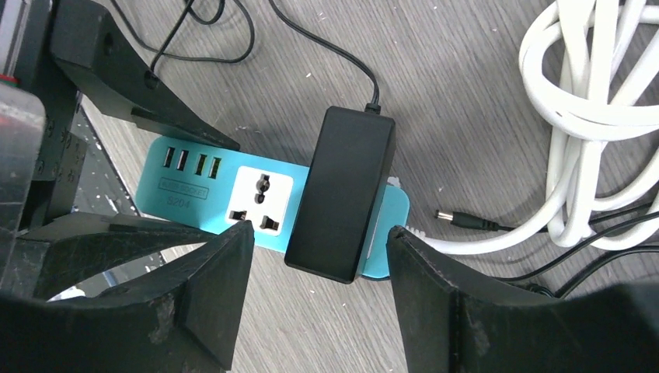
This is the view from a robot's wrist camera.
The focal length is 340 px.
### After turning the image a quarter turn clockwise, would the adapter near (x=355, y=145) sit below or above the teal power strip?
below

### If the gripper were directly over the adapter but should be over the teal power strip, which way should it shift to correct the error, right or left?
left

